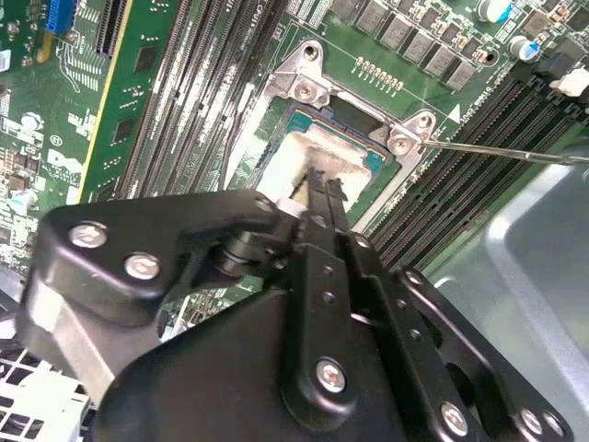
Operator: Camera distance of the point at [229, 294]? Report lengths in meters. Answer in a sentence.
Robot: The point at [229, 294] lies at roughly 0.219 m from the camera.
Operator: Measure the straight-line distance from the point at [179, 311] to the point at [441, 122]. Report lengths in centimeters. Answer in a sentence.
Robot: The segment joining the point at [179, 311] and the point at [441, 122] has a length of 18.1 cm.
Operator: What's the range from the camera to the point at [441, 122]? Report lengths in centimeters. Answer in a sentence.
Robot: The camera is separated from the point at [441, 122] by 15.5 cm.
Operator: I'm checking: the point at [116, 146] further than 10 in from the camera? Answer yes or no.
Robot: No.
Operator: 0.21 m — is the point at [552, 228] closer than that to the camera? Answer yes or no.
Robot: Yes.
